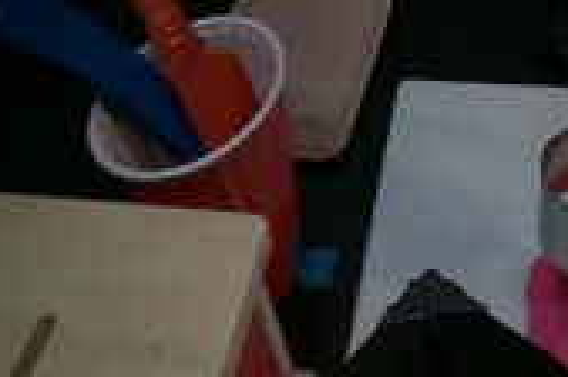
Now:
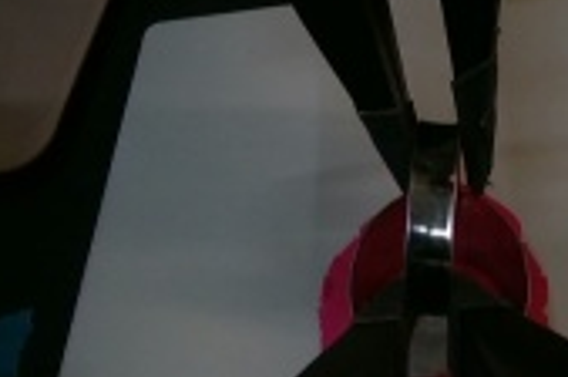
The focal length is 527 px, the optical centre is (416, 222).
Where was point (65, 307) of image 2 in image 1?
[358, 251]
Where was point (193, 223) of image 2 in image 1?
[437, 217]
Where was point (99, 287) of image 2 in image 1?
[378, 243]
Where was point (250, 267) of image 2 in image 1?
[476, 252]
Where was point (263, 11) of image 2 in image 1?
[481, 86]
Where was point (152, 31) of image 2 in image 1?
[404, 85]
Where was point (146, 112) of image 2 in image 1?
[403, 139]
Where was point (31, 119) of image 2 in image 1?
[328, 130]
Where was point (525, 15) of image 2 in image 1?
out of view
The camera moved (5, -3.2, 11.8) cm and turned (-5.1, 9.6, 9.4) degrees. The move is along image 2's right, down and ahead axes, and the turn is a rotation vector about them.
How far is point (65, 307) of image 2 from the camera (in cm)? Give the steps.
Same point in image 1: (358, 251)
Lens distortion: small, but non-square pixels can throw off triangulation
Estimated depth ≈ 21.4 cm
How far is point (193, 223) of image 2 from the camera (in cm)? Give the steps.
Same point in image 1: (437, 217)
Lens distortion: small
Corrected for the turn = (437, 217) rotated by (5.1, -9.6, -9.4) degrees = (344, 174)
Disparity in x = 344 − 193 = 151 px
Pixels from centre = 344 − 416 = -72 px
Depth = (focal length × move right − pixels from centre × move ahead) ÷ disparity = (527 × 5 − (-72) × 11.8) ÷ 151 = (2635 − (-849.6)) ÷ 151 = 3484.6 ÷ 151 = 23.1 cm
